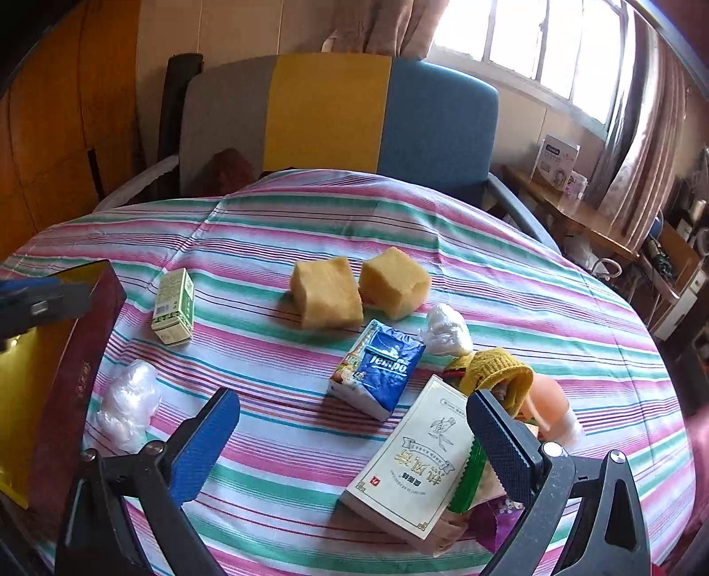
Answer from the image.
pixel of the green strip: (470, 476)
blue Tempo tissue pack visible: yes
pixel of the small green carton: (174, 307)
striped tablecloth pixel: (284, 230)
